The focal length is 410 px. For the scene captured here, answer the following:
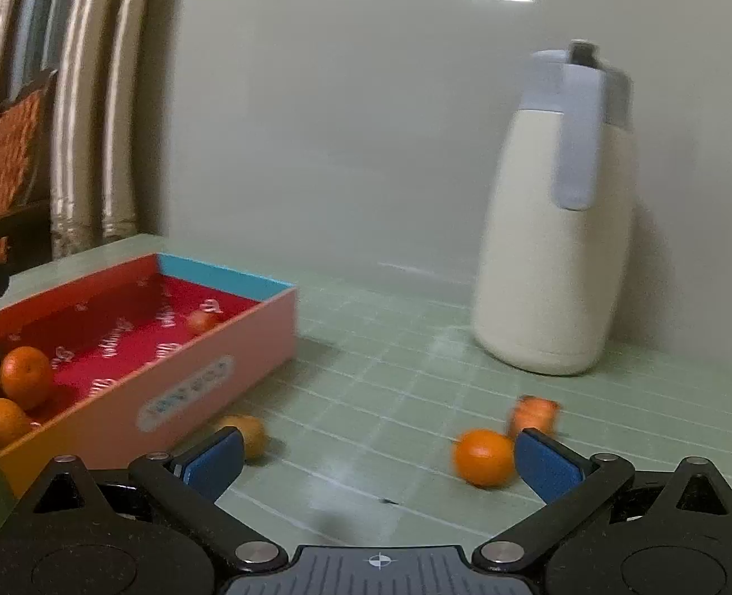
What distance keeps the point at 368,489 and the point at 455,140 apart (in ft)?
1.286

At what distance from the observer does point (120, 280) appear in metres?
0.330

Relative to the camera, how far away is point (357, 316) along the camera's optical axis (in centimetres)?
41.4

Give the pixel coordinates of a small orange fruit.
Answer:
(203, 322)

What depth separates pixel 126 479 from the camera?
7.6cm

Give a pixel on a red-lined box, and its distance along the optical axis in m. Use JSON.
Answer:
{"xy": [202, 386], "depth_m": 0.227}

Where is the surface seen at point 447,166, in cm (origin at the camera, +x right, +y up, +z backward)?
(9.4, 15.4, -46.7)

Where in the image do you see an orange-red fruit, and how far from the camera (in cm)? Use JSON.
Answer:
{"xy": [533, 413], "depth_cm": 22.2}

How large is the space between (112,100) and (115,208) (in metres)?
0.199

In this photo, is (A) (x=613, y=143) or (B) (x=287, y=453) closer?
(B) (x=287, y=453)

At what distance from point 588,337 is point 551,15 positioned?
357mm

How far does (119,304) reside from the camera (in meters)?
0.332

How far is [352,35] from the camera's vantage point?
0.472 m

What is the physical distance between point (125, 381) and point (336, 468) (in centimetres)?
11.9

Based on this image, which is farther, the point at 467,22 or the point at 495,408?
the point at 467,22

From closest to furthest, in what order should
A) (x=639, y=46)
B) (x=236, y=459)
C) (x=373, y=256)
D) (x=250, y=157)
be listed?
(x=236, y=459), (x=639, y=46), (x=373, y=256), (x=250, y=157)

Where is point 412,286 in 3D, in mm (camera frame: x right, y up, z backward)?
(58, 14, -525)

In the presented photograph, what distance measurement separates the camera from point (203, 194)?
655 millimetres

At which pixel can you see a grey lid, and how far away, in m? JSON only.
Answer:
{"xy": [543, 85], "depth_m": 0.274}

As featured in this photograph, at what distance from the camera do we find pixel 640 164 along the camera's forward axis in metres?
0.363

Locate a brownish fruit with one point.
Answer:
(248,434)

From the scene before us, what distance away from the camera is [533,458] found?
0.110m
